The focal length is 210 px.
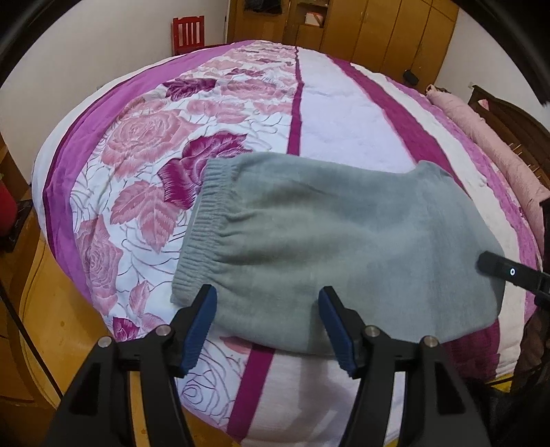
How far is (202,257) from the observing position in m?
0.142

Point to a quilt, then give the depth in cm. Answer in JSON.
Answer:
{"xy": [213, 113], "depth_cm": 26.0}

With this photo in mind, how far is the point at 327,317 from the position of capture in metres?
0.100

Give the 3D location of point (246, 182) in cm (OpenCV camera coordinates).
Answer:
(-1.5, -4.4, 17.1)

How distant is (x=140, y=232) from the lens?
18.2 cm

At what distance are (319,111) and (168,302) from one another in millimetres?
357

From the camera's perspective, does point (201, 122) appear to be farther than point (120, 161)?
Yes

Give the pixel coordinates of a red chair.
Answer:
[188, 33]

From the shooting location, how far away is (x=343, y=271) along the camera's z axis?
5.71 inches

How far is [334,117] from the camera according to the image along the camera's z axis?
1.013 feet

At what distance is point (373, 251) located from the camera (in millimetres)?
155

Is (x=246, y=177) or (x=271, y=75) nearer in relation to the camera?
(x=246, y=177)

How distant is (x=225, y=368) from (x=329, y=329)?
76 millimetres

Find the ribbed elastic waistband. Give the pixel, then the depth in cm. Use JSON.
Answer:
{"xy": [203, 224], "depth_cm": 15.4}

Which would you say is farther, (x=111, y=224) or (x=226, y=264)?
(x=111, y=224)

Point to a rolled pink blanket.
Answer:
[481,137]

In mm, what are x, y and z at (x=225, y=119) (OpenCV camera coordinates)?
(-54, -158, 253)

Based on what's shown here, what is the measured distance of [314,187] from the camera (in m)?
0.175

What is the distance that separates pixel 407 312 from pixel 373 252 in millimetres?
58

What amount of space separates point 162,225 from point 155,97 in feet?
0.867

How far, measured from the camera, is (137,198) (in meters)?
0.191
